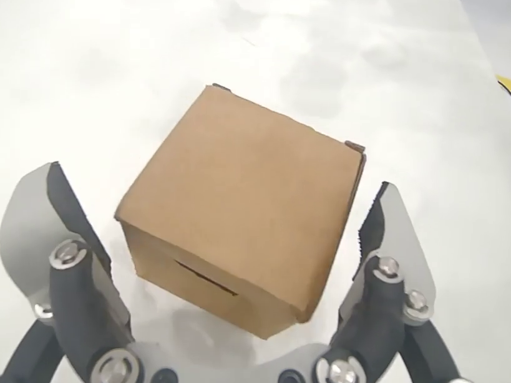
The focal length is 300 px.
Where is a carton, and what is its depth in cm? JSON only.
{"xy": [244, 199], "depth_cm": 10.5}
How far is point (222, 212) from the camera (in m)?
0.10
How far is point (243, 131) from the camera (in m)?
0.12
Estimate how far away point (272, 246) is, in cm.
10.0
